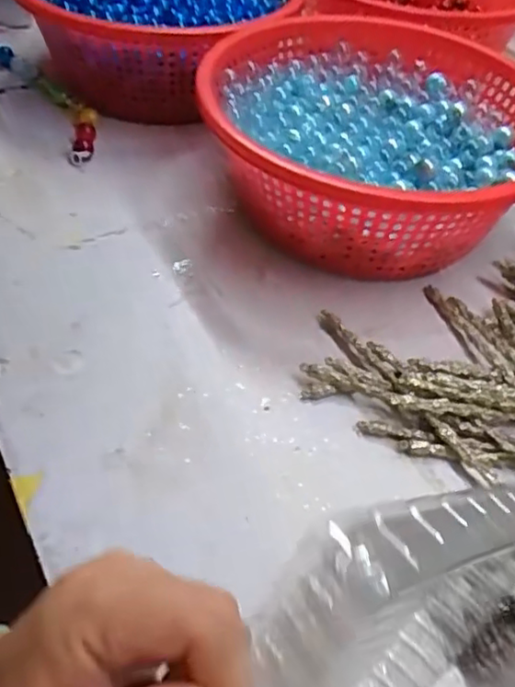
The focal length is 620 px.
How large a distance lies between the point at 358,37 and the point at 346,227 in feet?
1.019

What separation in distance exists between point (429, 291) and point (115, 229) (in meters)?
0.324

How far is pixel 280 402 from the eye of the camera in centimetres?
51.3

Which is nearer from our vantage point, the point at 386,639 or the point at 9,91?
the point at 386,639

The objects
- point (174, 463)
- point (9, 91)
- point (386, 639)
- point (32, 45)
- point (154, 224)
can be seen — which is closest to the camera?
point (386, 639)

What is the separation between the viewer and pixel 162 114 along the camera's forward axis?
785mm

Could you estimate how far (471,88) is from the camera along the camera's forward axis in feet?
2.307

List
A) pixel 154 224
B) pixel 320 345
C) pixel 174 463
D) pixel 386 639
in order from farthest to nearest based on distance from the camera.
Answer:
pixel 154 224 > pixel 320 345 > pixel 174 463 > pixel 386 639

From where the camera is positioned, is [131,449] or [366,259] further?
[366,259]

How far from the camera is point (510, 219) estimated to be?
2.203 feet

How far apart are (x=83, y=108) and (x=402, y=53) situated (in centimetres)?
38.7

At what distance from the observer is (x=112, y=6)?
0.840 meters

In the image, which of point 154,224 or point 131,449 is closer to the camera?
point 131,449

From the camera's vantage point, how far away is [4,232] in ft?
2.072

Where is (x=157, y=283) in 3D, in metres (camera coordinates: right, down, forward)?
(-0.096, -0.057, 0.601)

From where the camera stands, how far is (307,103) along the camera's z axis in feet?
2.221

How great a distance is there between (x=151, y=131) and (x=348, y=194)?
0.382 m

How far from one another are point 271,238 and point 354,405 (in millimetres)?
210

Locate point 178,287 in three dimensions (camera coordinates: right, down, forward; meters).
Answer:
(-0.075, -0.054, 0.598)

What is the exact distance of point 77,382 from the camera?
0.519 meters

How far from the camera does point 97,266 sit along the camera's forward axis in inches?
24.15

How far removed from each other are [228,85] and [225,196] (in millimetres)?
110

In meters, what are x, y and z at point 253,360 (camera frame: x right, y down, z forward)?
(-0.004, 0.015, 0.546)
